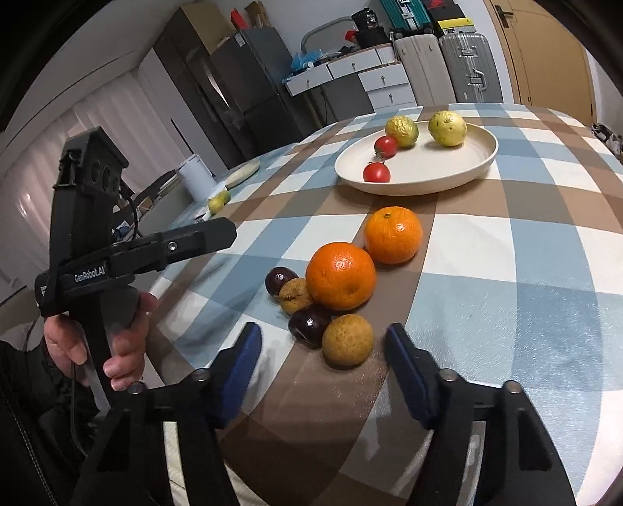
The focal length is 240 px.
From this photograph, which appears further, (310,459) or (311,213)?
(311,213)

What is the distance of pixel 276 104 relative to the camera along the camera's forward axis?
1737 millimetres

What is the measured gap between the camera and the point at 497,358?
0.301 ft

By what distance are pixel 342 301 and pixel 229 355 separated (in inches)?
2.70

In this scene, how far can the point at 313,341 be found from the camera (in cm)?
13.3

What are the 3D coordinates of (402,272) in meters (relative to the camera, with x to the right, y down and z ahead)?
(0.054, 0.002, 0.158)

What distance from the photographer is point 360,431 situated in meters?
0.10

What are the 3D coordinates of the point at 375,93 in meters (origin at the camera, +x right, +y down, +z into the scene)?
(0.394, -1.310, 1.395)

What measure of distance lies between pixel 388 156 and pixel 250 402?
0.30 meters

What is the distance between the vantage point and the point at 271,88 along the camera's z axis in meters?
1.61

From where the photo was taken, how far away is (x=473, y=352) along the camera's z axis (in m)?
0.10

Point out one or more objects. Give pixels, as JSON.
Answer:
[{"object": "cream plate", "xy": [447, 170]}]

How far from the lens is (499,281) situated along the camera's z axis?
0.12 m

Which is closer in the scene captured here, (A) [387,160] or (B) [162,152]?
(A) [387,160]

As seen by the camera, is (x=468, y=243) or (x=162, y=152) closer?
(x=468, y=243)

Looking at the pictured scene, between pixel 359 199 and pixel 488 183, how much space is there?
0.14 meters

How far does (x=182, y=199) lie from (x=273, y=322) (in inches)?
51.66

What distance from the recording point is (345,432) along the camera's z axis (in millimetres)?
101
